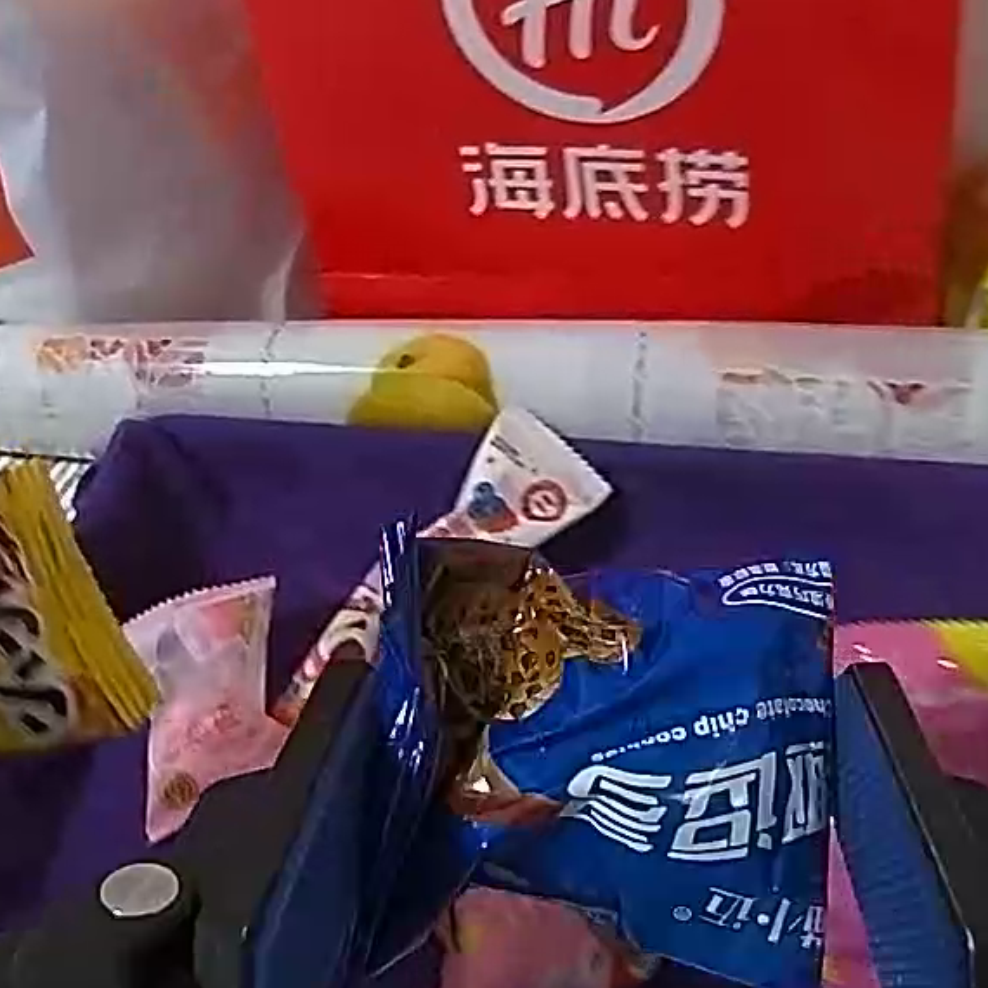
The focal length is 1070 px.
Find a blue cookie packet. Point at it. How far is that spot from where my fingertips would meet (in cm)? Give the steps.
Where the fingertips would meet: pixel (619, 708), depth ≈ 12.9 cm
Blue cookie packet: pixel (659, 794), depth ≈ 10.4 cm
Ahead = object depth - fingertip depth = 10.4 - 12.9 = -2.5 cm
Right of the fingertips ≈ 0.4 cm
Down from the fingertips ≈ 0.2 cm
Straight-line distance = sqrt(ahead^2 + right^2 + down^2) = sqrt((-2.5)^2 + 0.4^2 + 0.2^2) = 2.5 cm
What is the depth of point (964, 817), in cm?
8.7
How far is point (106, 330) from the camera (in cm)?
35.6
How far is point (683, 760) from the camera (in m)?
0.106
